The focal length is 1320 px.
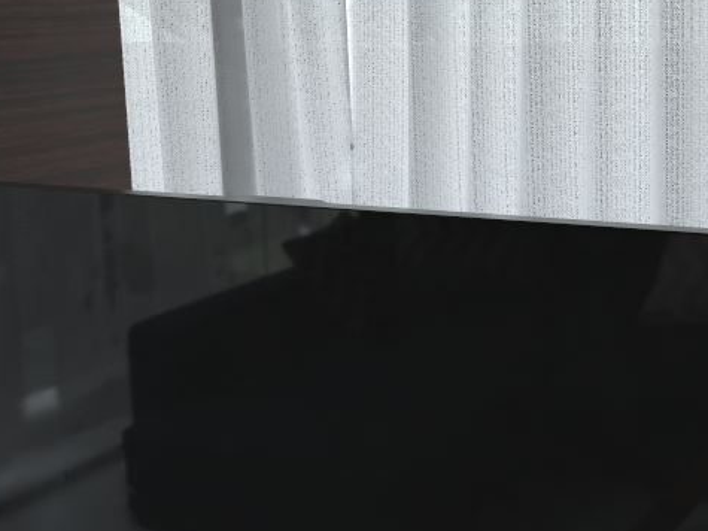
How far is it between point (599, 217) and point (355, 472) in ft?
4.55

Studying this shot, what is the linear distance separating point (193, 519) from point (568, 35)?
4.71 feet

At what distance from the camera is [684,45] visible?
215cm

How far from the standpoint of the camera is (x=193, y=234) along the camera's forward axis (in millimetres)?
1060

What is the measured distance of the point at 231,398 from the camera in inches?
42.3

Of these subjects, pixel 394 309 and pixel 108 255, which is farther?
pixel 108 255

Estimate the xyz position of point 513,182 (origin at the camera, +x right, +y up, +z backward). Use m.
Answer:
(0.30, 0.16, -2.45)

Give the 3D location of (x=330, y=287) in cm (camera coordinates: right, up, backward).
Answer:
(-2, -2, -100)

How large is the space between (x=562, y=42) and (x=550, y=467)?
1.50 m

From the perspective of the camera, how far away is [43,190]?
1.14 meters

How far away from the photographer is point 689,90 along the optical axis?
7.13ft

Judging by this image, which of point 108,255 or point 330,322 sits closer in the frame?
point 330,322

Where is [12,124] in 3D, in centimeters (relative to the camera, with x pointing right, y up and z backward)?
(-44, 18, -175)

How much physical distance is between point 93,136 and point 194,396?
0.87 m

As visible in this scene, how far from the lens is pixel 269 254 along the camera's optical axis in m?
1.02

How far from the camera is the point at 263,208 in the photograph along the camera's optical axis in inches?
40.1

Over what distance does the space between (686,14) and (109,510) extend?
1385 mm

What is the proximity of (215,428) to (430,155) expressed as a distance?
4.70ft

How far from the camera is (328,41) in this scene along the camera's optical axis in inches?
101

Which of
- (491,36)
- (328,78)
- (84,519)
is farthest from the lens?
(328,78)

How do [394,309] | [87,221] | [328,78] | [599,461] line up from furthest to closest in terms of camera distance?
[328,78]
[87,221]
[394,309]
[599,461]

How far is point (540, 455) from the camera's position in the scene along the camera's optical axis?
93 centimetres

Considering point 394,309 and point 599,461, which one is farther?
point 394,309
